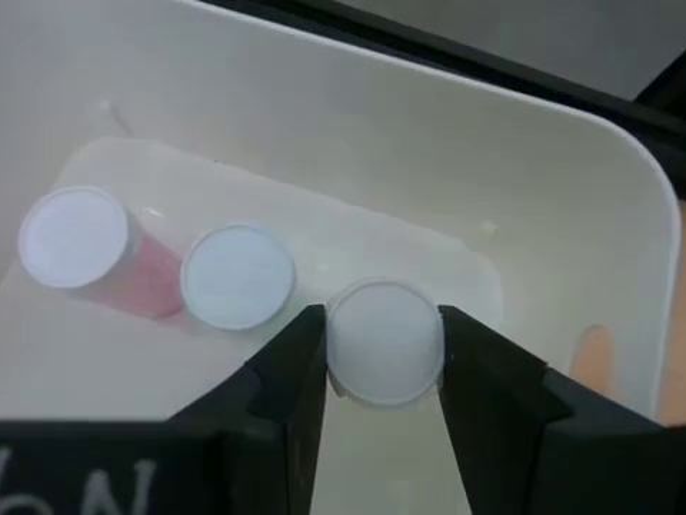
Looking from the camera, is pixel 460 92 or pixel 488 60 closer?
pixel 460 92

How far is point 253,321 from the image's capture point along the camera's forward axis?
0.357ft

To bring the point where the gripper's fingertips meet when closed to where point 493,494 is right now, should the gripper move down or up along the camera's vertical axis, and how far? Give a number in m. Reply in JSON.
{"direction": "down", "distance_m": 0.020}

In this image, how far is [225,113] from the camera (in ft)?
0.501

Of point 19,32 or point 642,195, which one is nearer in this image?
point 642,195

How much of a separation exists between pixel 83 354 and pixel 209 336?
0.147 feet

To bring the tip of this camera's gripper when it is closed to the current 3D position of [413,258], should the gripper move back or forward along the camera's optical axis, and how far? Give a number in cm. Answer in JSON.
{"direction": "forward", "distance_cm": 6.7}

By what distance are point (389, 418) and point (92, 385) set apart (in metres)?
0.105

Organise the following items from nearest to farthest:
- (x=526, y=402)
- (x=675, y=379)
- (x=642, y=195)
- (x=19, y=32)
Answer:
(x=526, y=402) → (x=642, y=195) → (x=19, y=32) → (x=675, y=379)

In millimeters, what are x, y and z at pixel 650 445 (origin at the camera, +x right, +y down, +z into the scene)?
(27, 17, 40)

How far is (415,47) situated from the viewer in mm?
182

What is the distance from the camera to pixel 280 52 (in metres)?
0.115

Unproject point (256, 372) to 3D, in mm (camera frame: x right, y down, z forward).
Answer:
(-14, 19, 76)

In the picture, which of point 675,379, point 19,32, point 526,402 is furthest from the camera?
point 675,379

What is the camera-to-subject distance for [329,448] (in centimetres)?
15.8

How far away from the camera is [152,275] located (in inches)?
5.31

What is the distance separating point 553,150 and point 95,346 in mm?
160

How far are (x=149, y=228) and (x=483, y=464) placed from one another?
5.77 inches

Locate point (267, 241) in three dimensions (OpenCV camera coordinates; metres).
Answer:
(-0.019, -0.004, 0.114)

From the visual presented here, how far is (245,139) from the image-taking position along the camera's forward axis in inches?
6.52

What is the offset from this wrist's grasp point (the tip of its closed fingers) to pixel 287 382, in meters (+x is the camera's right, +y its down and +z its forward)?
(-0.020, 0.001, -0.035)

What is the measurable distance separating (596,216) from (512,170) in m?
0.025

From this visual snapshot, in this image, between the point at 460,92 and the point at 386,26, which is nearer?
the point at 460,92

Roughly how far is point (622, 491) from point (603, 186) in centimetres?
8.4

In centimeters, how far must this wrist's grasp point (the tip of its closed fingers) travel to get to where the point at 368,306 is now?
1.1

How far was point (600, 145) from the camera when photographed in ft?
0.335

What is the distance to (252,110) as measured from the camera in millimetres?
144
